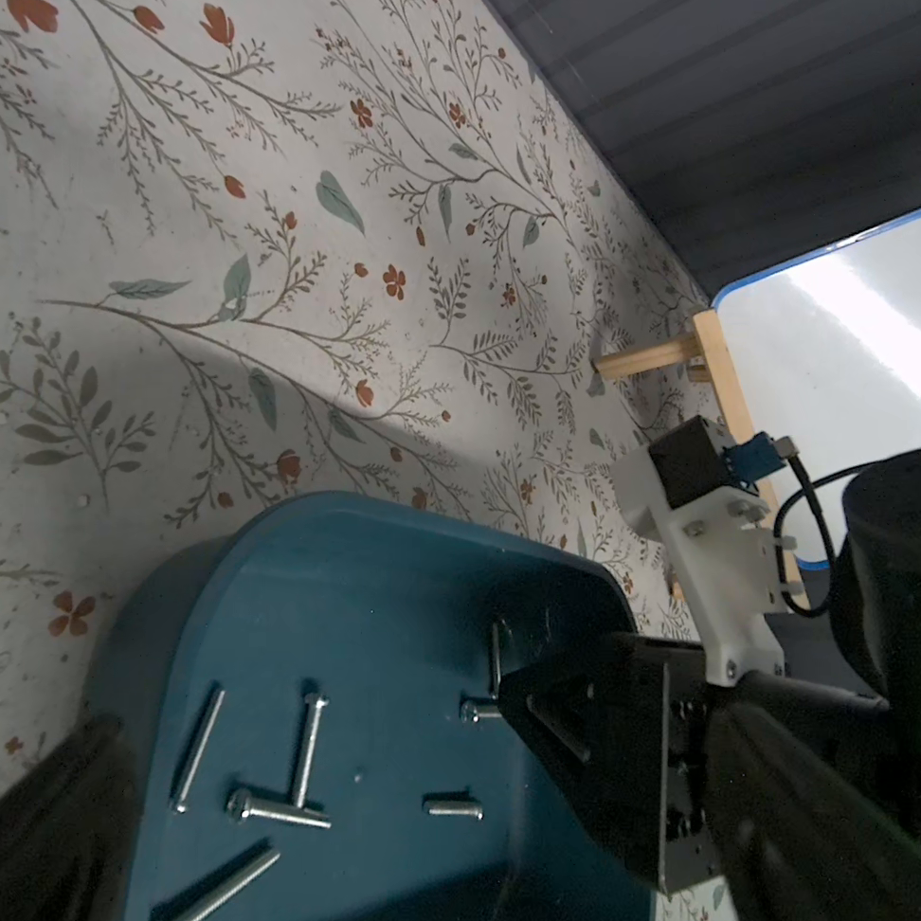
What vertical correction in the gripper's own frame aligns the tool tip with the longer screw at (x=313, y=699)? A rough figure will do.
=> The up/down move of the end effector in its own frame that lines it up with the longer screw at (x=313, y=699) is 11 cm down.
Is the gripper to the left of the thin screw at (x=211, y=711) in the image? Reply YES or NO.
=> NO.
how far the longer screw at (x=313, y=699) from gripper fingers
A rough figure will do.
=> The fingertips are 15 cm from the longer screw at (x=313, y=699).
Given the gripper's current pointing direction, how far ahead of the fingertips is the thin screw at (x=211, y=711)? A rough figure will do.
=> Looks like 7 cm.
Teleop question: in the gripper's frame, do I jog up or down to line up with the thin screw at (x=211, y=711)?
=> In the gripper's frame, the vertical direction toward the thin screw at (x=211, y=711) is down.
